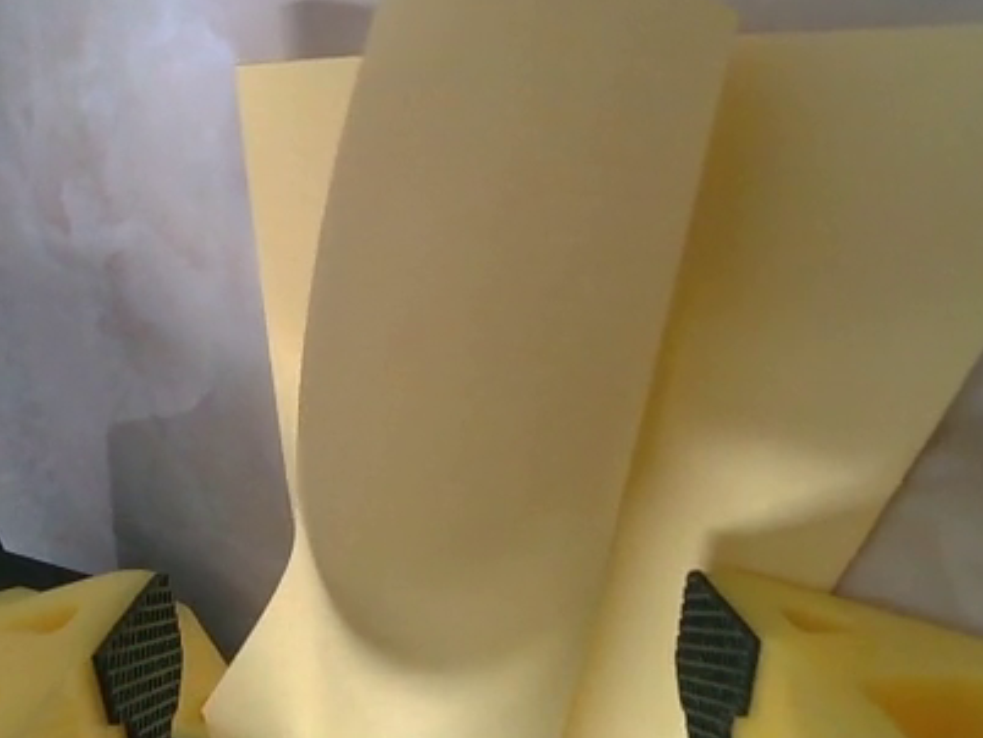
[request] What's the along-axis gap between the gripper tips and the creased yellow paper sheet near [541, 74] in cm? Return JSON.
[reply] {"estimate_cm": 1.0}
[request] My hand camera: how far up or down to the creased yellow paper sheet near [541, 74] from my aim in cm? Return JSON. Use signs: + is up.
[reply] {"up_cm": 5.1}
